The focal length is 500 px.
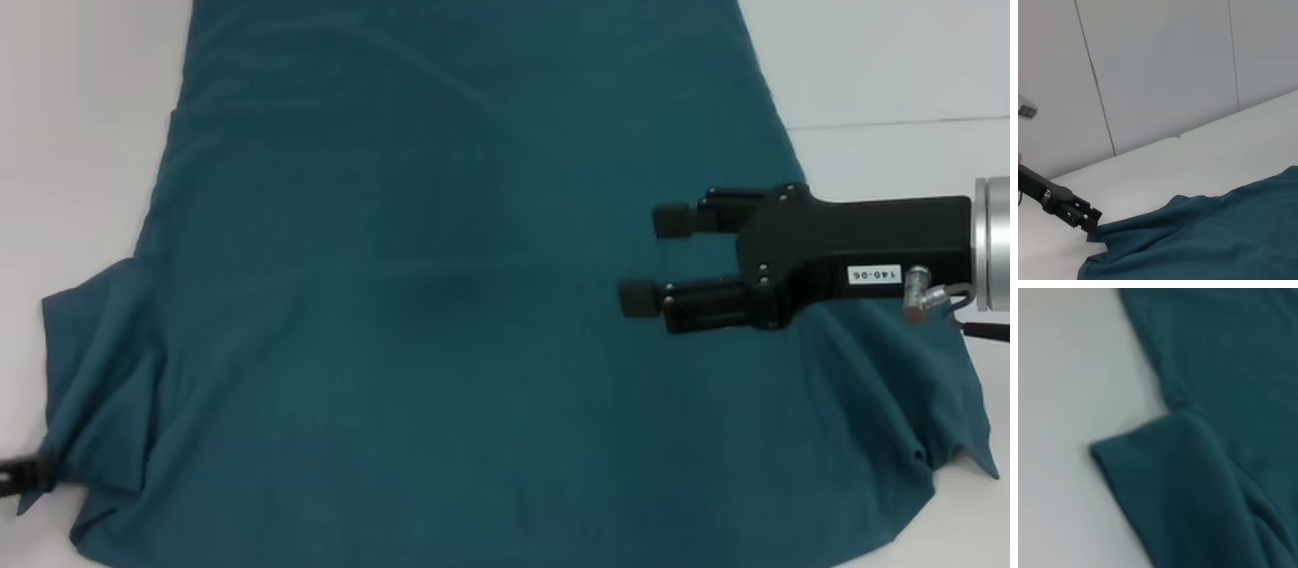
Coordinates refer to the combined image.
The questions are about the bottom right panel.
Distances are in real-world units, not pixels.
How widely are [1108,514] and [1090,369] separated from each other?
119 millimetres

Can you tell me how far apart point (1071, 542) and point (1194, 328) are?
24.4 cm

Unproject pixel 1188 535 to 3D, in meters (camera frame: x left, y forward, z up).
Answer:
(-0.016, 0.260, -0.056)

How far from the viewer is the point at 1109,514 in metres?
0.254

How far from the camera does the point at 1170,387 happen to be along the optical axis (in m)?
0.351

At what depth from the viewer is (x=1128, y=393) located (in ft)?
1.090

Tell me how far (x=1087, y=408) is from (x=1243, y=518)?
0.115 m

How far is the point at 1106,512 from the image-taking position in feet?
0.832

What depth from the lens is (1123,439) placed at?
0.294 m

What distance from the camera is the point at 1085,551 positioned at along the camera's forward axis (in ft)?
0.766

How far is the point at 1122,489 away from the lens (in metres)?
0.266

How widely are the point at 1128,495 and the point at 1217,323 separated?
0.233 meters

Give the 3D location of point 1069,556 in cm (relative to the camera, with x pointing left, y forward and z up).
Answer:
(4.0, 22.8, -5.9)

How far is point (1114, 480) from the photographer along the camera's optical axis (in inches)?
10.56

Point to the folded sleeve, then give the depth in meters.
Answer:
(1184, 494), 0.274 meters

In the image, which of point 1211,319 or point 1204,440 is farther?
point 1211,319

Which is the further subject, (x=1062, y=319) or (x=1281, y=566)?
(x=1062, y=319)

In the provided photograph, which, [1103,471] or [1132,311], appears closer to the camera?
[1103,471]
